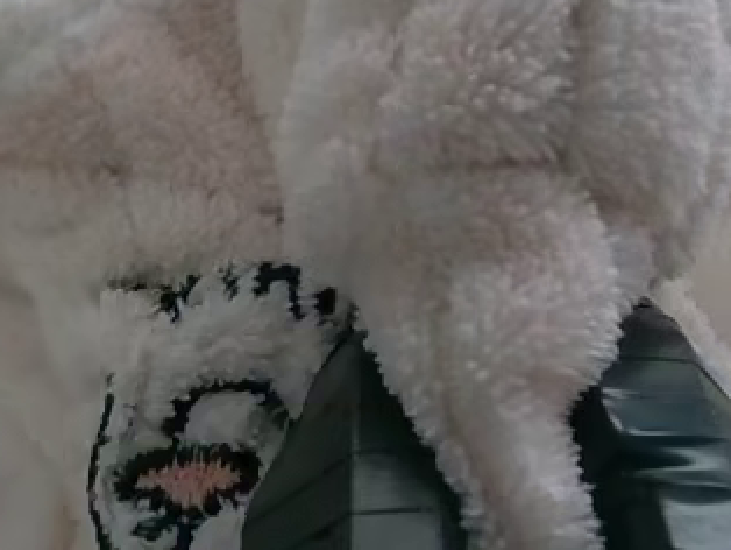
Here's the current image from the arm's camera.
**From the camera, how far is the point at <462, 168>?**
6.7 cm

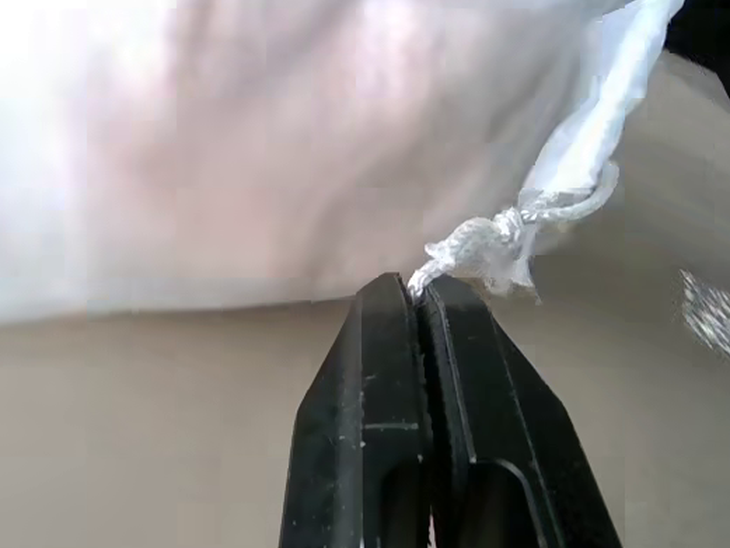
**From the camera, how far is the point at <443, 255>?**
9.7 cm

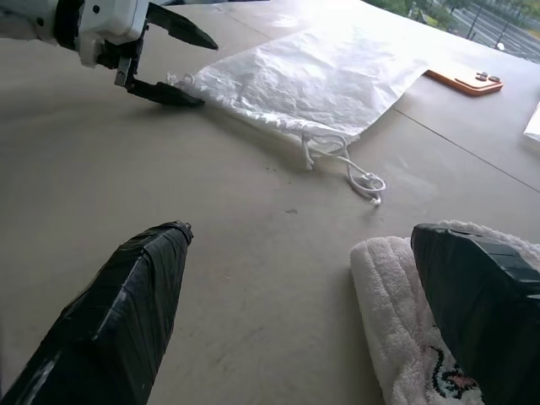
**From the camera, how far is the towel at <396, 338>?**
14.9 cm

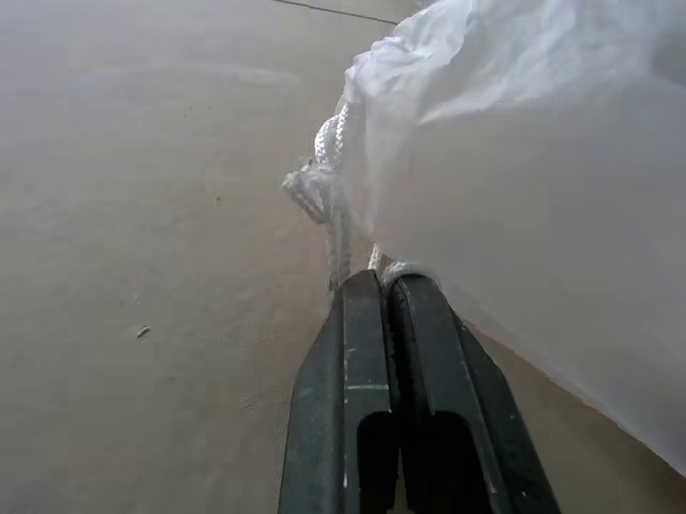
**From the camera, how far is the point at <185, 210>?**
14.5 cm

